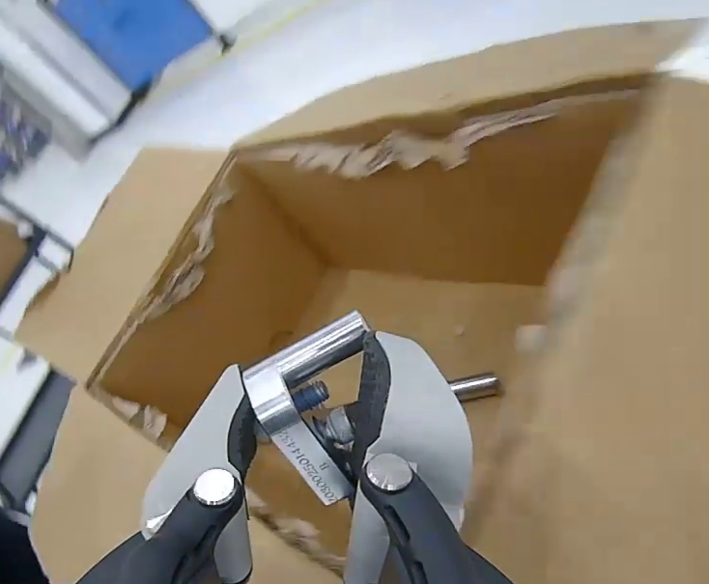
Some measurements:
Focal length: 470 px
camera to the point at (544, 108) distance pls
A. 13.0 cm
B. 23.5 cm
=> B. 23.5 cm
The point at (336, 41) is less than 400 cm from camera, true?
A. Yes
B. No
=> A. Yes
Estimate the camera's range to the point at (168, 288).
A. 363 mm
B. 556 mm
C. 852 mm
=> A. 363 mm
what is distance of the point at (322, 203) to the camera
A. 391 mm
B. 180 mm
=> A. 391 mm
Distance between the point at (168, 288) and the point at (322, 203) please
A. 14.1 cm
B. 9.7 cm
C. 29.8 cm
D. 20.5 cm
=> A. 14.1 cm
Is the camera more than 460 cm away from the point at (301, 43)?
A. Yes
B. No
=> B. No
